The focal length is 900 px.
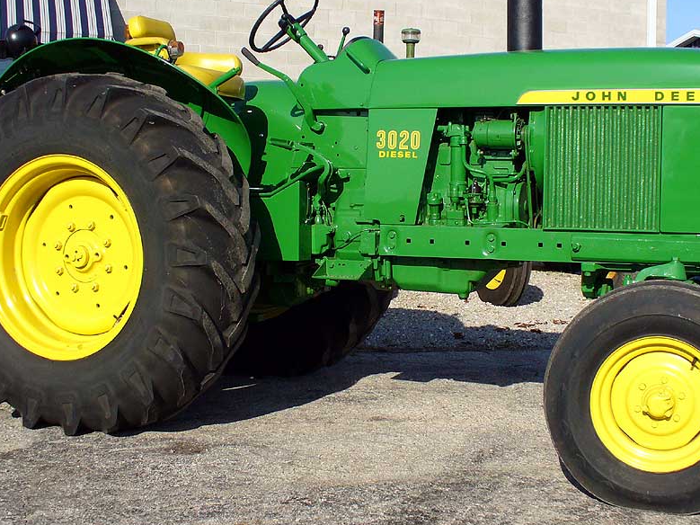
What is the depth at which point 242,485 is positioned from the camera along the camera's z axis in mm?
3534

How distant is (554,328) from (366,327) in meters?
2.62

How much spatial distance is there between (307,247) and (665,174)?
5.71 feet

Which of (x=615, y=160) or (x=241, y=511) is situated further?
(x=615, y=160)

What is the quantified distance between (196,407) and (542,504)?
6.81ft

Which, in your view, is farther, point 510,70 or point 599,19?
point 599,19

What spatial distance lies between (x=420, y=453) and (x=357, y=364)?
6.94 feet

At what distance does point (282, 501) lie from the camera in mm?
3378

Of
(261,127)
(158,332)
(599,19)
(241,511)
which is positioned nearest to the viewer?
(241,511)

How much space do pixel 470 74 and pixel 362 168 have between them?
734mm

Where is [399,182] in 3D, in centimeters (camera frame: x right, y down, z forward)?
(25, -40, 450)

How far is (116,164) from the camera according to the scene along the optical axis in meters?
4.09

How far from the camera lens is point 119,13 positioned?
1184 centimetres

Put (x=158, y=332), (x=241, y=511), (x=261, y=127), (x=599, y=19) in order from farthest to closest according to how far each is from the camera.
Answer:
(x=599, y=19), (x=261, y=127), (x=158, y=332), (x=241, y=511)

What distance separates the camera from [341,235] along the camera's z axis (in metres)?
4.59

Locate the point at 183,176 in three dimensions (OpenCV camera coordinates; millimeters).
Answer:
(-733, -379, 3976)

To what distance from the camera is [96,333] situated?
14.5 ft

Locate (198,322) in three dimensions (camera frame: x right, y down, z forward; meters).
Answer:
(-0.65, 0.26, 3.91)

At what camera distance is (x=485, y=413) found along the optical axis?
15.7 ft

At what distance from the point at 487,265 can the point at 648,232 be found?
778 mm

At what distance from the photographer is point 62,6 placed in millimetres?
11010

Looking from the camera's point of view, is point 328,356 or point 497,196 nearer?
point 497,196

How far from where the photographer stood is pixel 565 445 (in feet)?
11.4
